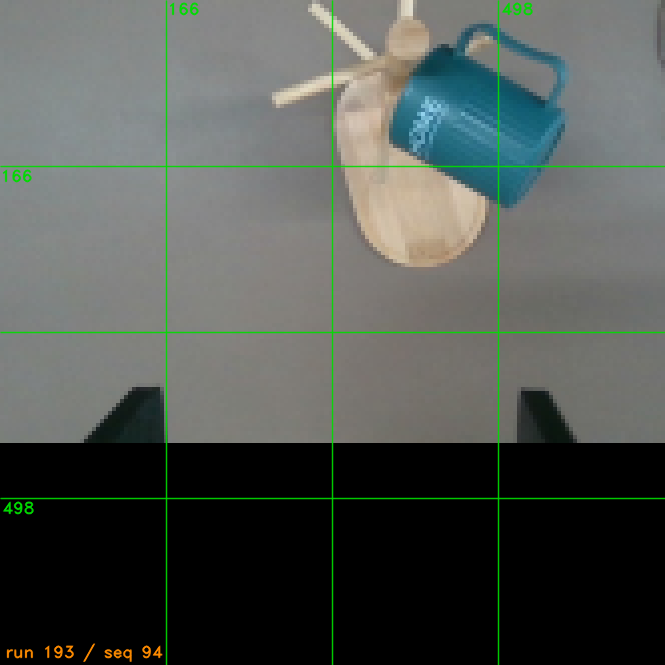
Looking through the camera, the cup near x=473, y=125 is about 0.38 m away.
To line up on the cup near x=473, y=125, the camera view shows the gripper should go up.
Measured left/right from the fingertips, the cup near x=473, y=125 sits 0.07 m right.
